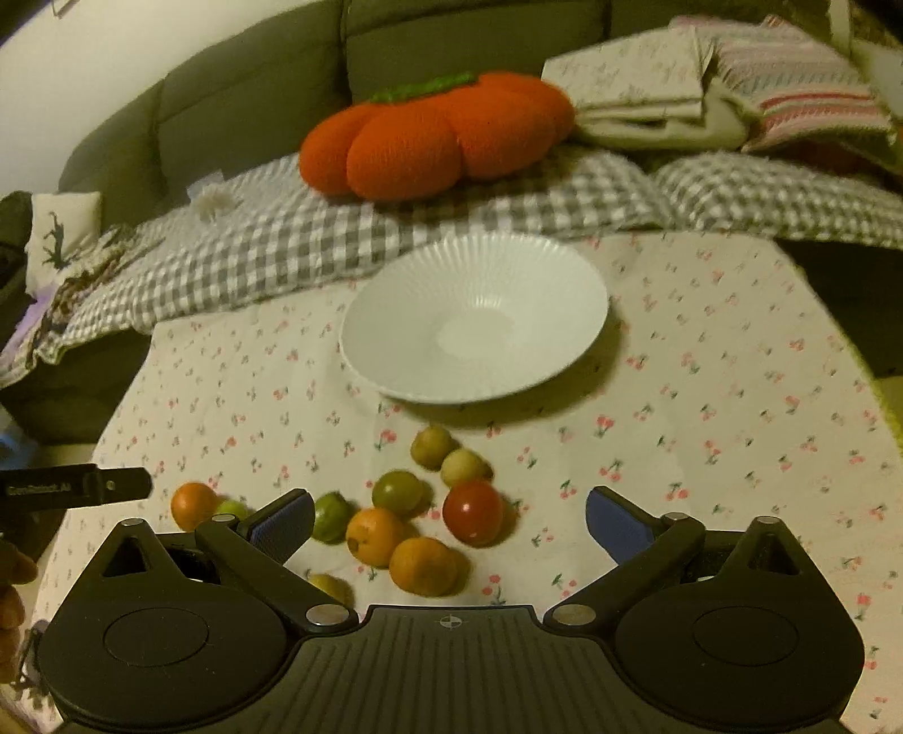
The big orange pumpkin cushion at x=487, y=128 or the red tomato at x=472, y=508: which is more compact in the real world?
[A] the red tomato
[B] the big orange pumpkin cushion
A
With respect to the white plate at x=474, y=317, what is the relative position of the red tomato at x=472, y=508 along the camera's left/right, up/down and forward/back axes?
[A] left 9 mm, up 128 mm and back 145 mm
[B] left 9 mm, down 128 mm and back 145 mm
B
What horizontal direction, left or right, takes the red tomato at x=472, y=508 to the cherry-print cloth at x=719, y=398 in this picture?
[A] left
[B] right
B
